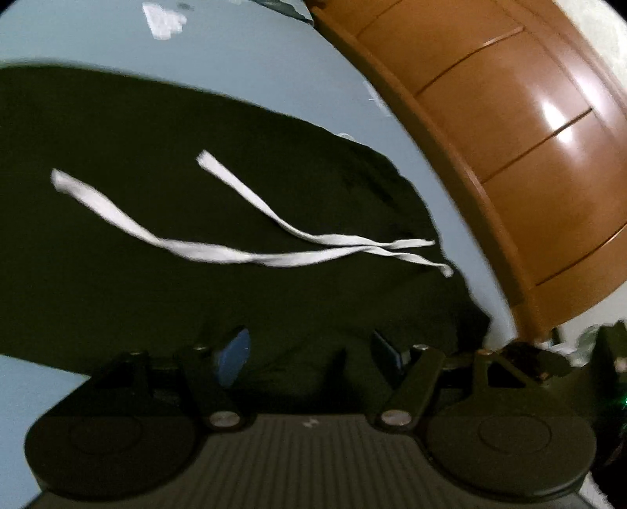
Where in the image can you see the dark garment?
(165, 219)

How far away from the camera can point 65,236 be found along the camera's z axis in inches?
4.61

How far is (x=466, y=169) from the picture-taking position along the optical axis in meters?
0.549

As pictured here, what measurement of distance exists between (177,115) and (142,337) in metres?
0.167

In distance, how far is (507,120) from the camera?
0.473 metres

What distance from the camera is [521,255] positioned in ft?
1.658

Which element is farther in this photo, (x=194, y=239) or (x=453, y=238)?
(x=453, y=238)

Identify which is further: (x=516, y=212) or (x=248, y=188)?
(x=516, y=212)

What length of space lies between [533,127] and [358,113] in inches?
15.79

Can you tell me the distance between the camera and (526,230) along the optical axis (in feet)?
1.613

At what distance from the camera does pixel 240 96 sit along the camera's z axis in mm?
281

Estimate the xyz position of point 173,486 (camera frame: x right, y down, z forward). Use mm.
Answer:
(-26, 41, 38)

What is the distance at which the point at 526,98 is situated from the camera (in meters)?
0.435

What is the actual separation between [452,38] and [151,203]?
0.772 m

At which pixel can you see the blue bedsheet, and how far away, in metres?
(251, 59), 0.339 metres

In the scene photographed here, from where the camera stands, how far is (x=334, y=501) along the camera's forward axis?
0.126ft

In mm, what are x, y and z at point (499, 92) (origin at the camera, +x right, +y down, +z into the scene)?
(424, -390, 469)

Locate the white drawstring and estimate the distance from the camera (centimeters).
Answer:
[251, 257], 18.3 centimeters

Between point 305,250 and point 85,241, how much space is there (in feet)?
0.495

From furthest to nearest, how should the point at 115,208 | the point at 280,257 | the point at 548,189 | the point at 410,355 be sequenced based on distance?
the point at 548,189 > the point at 280,257 > the point at 115,208 > the point at 410,355
